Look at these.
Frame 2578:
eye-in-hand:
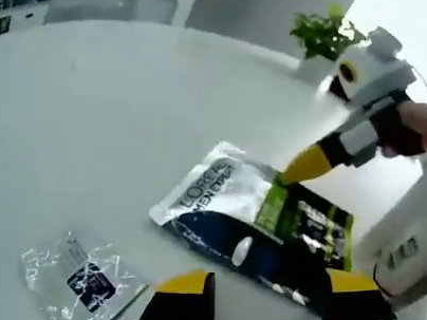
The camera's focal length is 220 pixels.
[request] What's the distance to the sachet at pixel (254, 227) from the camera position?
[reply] 15.4 cm.
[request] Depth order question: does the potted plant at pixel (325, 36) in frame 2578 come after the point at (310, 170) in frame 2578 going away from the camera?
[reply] Yes.
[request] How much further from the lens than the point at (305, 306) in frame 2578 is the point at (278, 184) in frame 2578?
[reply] 8.5 cm.
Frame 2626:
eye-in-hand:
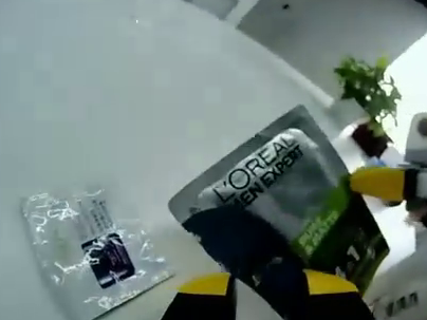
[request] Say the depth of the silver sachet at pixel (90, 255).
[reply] 8.7 cm.
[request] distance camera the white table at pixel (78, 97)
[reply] 14.6 cm.
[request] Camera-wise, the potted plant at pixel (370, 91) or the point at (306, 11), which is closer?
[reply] The potted plant at pixel (370, 91).
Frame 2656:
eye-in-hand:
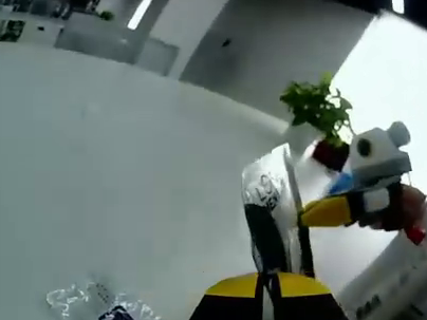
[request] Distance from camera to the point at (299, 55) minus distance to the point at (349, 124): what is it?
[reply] 138.9 cm.
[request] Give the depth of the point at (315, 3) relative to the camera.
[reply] 211.7 cm.
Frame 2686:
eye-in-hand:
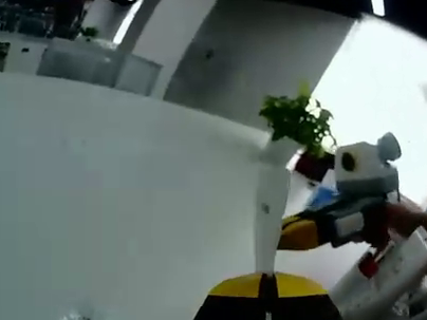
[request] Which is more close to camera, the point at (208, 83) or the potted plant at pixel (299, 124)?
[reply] The potted plant at pixel (299, 124).
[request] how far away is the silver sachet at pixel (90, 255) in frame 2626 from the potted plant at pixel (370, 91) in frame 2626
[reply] 97.0 cm.
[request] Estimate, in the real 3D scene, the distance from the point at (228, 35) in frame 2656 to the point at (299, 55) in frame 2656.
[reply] 109.6 cm.
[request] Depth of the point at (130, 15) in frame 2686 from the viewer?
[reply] 360.2 cm.
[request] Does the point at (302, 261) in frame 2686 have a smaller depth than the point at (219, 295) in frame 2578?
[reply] No.
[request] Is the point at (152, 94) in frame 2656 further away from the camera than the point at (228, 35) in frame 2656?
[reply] No.
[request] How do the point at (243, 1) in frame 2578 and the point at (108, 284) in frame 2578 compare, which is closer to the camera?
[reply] The point at (108, 284) in frame 2578.
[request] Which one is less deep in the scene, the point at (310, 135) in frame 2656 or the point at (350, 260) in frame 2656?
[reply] The point at (350, 260) in frame 2656.
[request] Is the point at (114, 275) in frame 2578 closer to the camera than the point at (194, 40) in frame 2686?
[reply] Yes.
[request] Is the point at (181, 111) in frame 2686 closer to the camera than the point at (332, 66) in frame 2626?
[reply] Yes.
